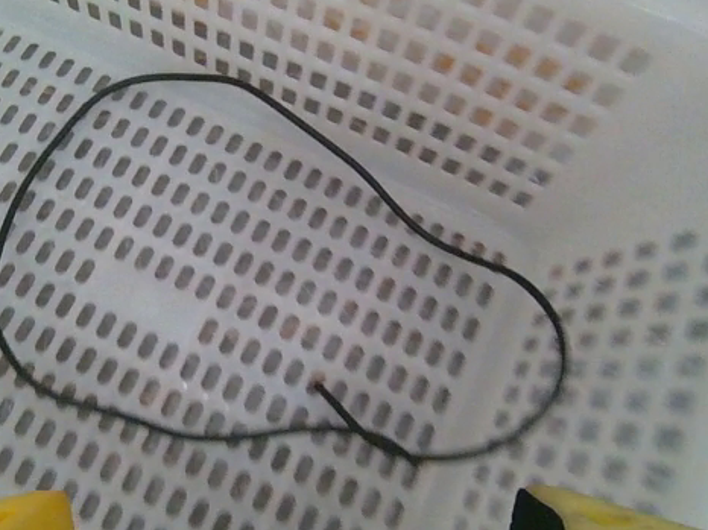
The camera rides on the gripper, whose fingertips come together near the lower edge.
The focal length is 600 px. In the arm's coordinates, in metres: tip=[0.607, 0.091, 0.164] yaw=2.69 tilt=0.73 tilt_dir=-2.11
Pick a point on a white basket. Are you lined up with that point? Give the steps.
White basket: at (558, 102)
Where the gripper would land if lowered vertically: (260, 488)
Offset right in the image ≈ 0.099 m
Offset up in the image ≈ 0.126 m
Image right, in the arm's axes = (cos(yaw), sin(yaw)) = (cos(2.69), sin(2.69)) = (-0.900, 0.436)
Image up, in the arm's axes = (-sin(yaw), cos(yaw)) = (-0.436, -0.900)
Move = offset right · image right + offset up · image up = 0.099 · (-0.900, 0.436) + 0.126 · (-0.436, -0.900) = (-0.144, -0.070) m
Target = tip + move = (0.607, 0.091) + (-0.144, -0.070) = (0.463, 0.021) m
Distance to move = √((-0.144)² + (-0.070)²) = 0.160 m
Lined up (within 0.02 m)? 0.160 ≥ 0.02, so no
